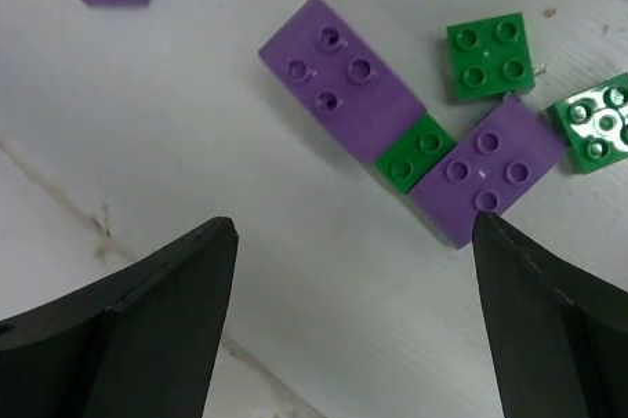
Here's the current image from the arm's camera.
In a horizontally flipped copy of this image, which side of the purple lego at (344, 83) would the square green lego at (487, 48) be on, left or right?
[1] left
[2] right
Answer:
[1] left
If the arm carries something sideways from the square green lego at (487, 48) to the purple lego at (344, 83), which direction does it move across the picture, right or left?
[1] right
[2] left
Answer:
[2] left
